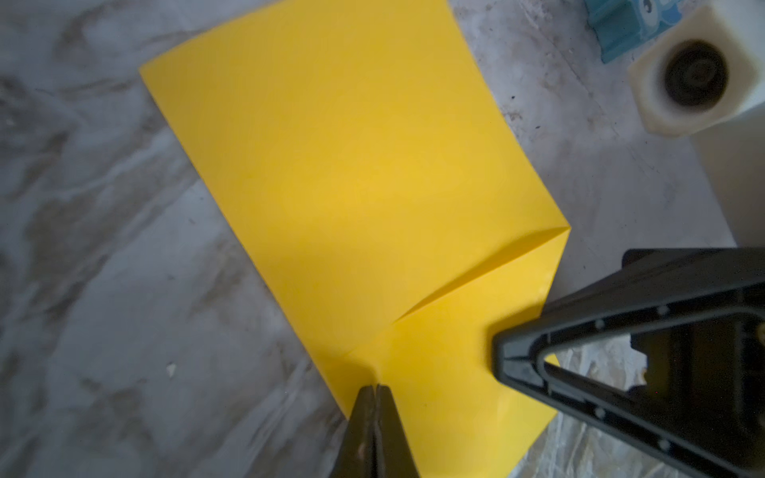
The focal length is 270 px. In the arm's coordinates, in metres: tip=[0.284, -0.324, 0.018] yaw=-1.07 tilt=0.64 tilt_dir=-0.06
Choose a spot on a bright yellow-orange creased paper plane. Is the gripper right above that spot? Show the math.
Bright yellow-orange creased paper plane: pixel (328, 106)
Going straight down, the gripper lands at: (370, 401)
Gap right in the image ~ -0.018 m
Gap up in the image ~ 0.099 m
Image right, in the arm's axes = (cos(yaw), sin(yaw)) = (cos(-1.07), sin(-1.07)) = (0.480, -0.877)
Image up, in the arm's axes = (-sin(yaw), cos(yaw)) = (0.877, 0.480)
Move = gap right * image right + gap up * image up = -0.018 * (0.480, -0.877) + 0.099 * (0.877, 0.480) = (0.078, 0.063) m
Target = tip + move = (0.284, -0.324) + (0.078, 0.063) = (0.362, -0.261) m
Length of the move = sqrt(0.078**2 + 0.063**2) = 0.100 m
Lined up (within 0.02 m)? 0.100 >= 0.02, so no
